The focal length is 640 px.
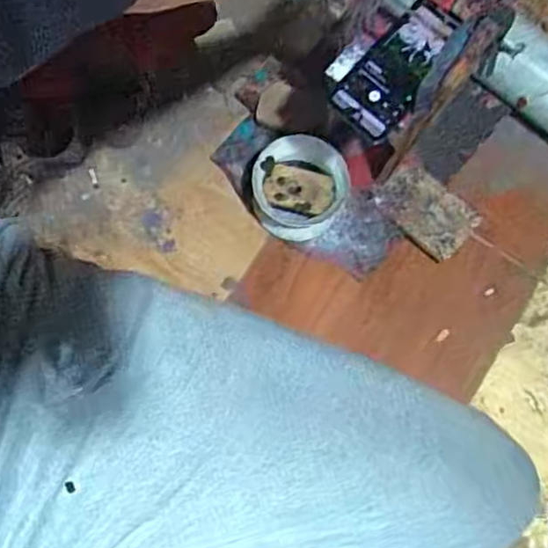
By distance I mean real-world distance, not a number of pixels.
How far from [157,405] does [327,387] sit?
0.12 meters

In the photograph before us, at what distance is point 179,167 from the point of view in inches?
41.32

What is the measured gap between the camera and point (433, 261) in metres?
1.03

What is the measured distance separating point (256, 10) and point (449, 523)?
2.995ft

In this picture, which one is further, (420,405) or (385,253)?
(385,253)

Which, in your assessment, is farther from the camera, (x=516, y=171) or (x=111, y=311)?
(x=516, y=171)

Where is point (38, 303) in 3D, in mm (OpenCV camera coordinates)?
(-155, 19, 412)

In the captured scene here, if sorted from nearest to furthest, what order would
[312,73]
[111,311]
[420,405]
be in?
[111,311] → [420,405] → [312,73]

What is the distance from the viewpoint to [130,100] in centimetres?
104.9

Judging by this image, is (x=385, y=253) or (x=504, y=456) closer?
(x=504, y=456)

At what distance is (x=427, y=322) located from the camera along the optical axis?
1.03m

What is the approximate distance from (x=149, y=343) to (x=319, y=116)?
2.211 ft

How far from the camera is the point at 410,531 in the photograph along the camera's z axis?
44.2 centimetres

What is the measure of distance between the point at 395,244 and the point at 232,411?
2.179 feet

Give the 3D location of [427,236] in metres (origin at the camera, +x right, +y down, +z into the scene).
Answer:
(0.242, -0.060, 1.026)

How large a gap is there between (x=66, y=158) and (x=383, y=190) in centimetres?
51.6

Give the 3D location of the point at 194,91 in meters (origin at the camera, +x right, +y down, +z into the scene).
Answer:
(-0.134, -0.308, 1.066)

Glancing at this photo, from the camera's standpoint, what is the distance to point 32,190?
3.328 feet

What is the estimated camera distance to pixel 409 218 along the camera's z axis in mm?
1023

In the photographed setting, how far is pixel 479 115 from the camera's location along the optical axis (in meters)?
1.05

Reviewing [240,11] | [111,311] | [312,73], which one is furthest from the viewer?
[240,11]

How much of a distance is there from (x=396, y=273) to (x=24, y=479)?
74.6cm

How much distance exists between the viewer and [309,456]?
16.81 inches
